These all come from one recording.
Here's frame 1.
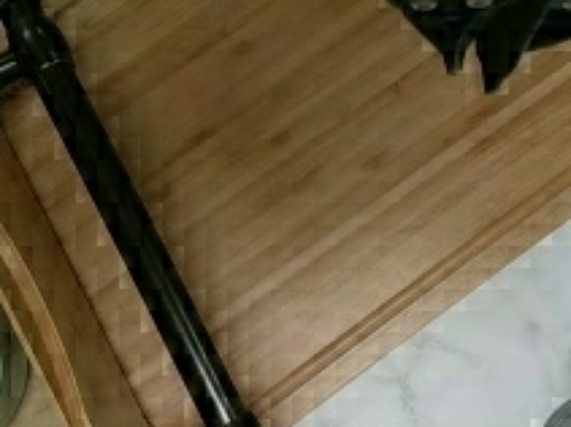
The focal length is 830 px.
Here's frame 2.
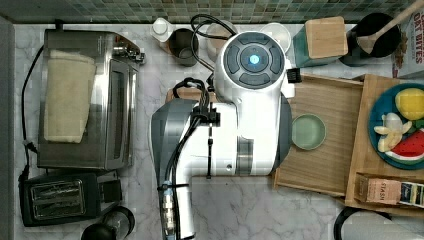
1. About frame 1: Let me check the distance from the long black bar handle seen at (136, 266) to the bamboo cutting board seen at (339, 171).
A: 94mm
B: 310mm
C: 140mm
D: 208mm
C
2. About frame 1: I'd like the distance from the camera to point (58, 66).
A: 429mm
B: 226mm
A
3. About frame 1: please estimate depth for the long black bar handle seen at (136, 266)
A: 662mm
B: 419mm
B
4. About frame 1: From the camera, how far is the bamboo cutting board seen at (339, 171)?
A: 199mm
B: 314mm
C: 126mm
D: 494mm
D
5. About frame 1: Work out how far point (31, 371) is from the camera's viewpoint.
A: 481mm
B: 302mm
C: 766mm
A
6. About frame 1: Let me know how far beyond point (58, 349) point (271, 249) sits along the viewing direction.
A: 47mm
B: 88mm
B
